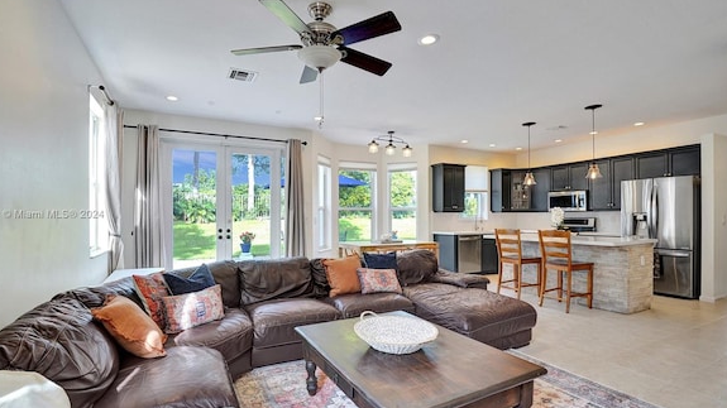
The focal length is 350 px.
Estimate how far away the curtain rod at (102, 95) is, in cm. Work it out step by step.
Edge pixels: (89, 84), (115, 105)
True size ≈ 32.1 cm
Size in pixels = sqrt((115 - 89)^2 + (105 - 84)^2) = 33 px
Distance = focal length * true size / size in pixels = 350 * 32.1 / 33 = 340.5 cm
